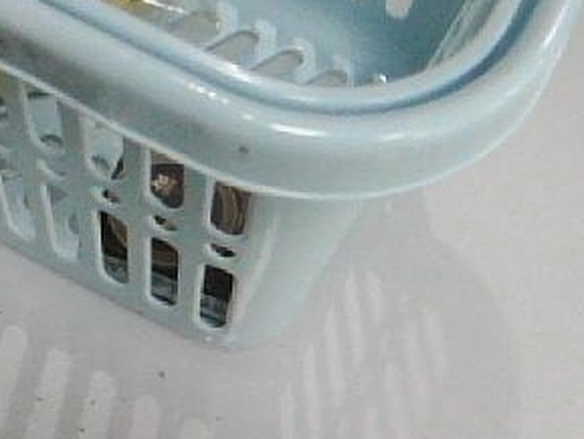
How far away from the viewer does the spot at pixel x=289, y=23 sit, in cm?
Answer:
I'd estimate 45.7 cm.
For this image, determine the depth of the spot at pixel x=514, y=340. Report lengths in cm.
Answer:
40.3 cm, roughly.
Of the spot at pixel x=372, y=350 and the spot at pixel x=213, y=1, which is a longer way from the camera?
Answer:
The spot at pixel x=213, y=1 is more distant.
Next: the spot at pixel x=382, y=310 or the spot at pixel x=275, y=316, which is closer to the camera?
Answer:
Closer: the spot at pixel x=275, y=316
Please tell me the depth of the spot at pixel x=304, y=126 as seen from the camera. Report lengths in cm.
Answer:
About 20.4 cm from the camera.
